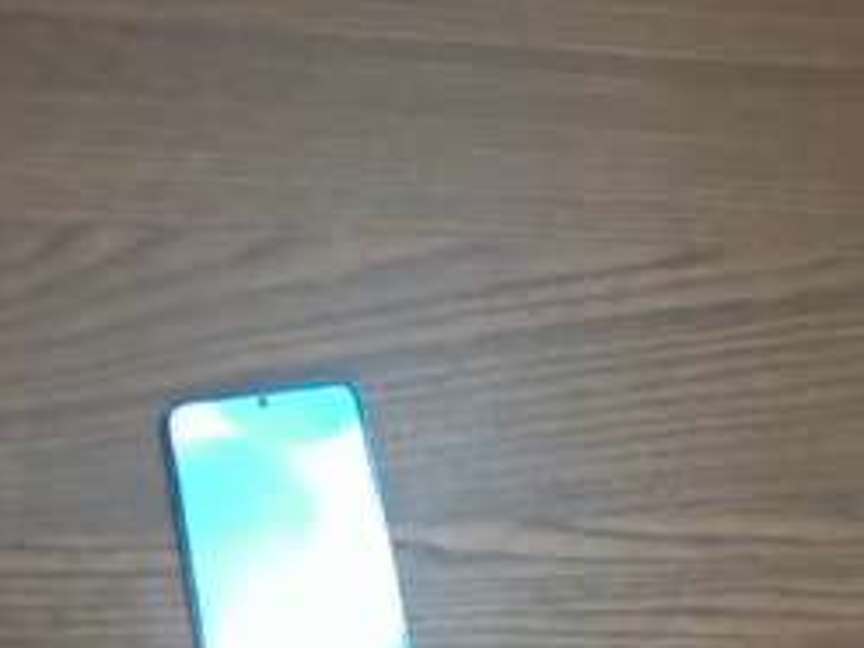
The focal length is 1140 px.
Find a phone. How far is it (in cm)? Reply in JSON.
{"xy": [274, 467], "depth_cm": 43.0}
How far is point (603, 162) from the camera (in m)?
0.506
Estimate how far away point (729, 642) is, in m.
0.475
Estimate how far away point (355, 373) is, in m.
0.455
